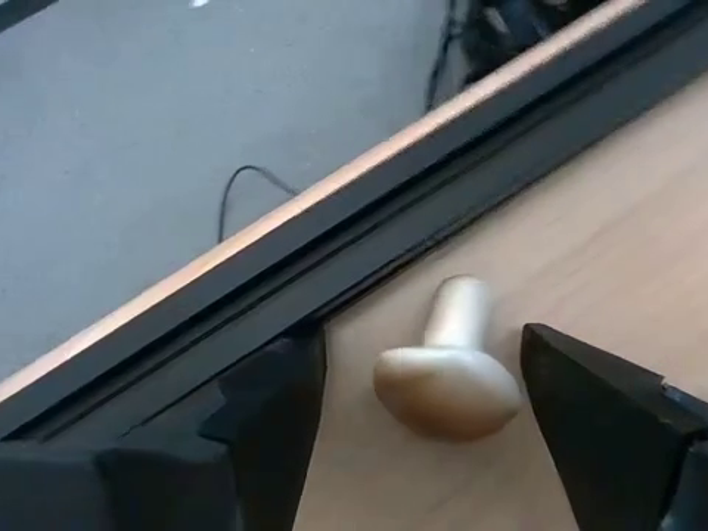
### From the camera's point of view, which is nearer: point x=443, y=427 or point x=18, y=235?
Point x=443, y=427 is nearer.

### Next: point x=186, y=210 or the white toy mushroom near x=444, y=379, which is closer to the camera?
Should be the white toy mushroom near x=444, y=379.

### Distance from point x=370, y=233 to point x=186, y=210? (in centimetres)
I'd say 104.7 cm.

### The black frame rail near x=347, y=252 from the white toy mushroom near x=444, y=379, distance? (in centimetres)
Somewhere around 3.4 cm.

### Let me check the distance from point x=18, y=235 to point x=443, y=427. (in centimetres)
They're about 127.5 cm apart.

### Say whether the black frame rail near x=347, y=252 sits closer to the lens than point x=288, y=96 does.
Yes.

